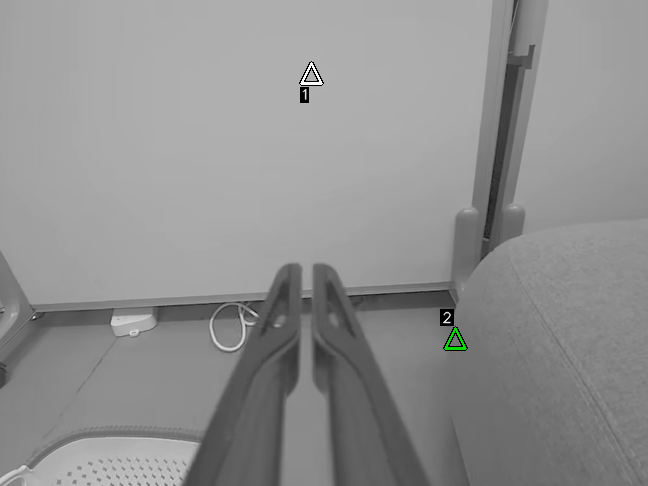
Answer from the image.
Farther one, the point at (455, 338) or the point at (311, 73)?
the point at (311, 73)
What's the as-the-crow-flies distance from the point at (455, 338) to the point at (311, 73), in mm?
roughly 437 millimeters
